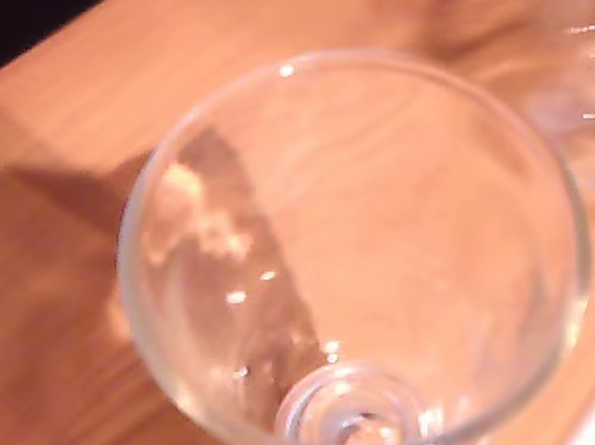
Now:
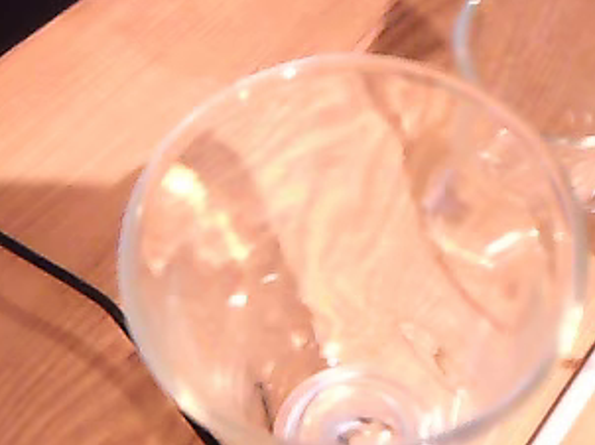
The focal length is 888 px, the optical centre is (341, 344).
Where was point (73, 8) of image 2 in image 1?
out of view
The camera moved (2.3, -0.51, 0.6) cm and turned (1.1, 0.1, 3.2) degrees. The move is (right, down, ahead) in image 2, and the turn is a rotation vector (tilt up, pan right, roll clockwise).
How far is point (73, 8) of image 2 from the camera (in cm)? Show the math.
Match in image 1: out of view, so can't triangulate
Depth ~ 36.1 cm
